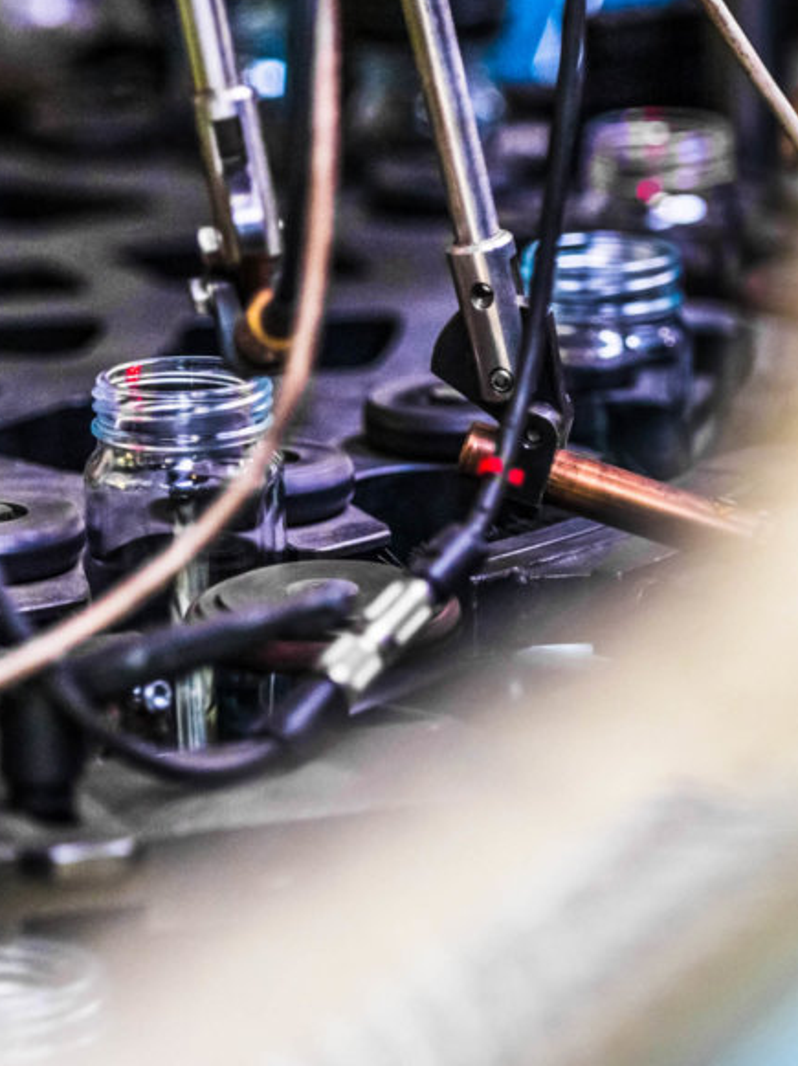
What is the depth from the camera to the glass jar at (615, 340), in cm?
147.8
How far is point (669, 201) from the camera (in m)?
1.651
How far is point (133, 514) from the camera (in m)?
1.342
